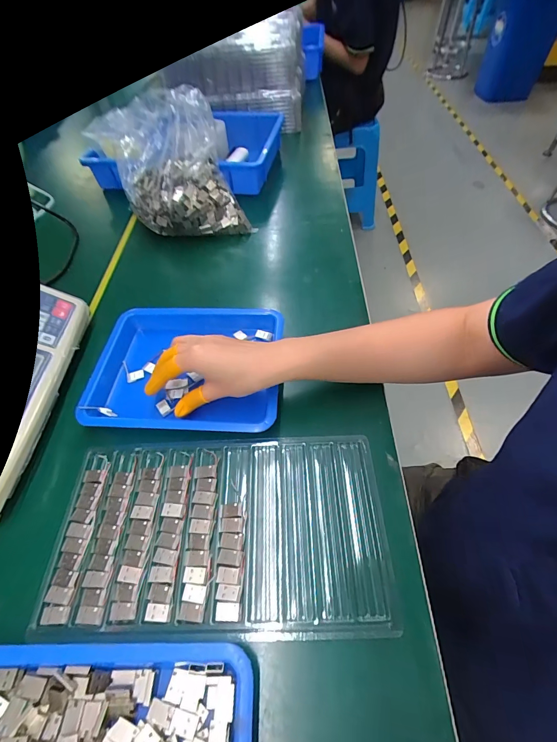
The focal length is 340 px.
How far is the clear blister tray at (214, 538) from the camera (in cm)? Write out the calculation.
Edges: (44, 576), (392, 564)
True size ≈ 31.5 cm
Size in pixels = √((392 - 44)² + (576 - 564)²) = 348 px
Depth = focal length × true size / size in pixels = 340 × 31.5 / 348 = 30.8 cm
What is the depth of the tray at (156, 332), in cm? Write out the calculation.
Edges: (80, 398), (278, 406)
True size ≈ 23.9 cm
Size in pixels = √((278 - 80)² + (406 - 398)²) = 198 px
Depth = focal length × true size / size in pixels = 340 × 23.9 / 198 = 41.0 cm
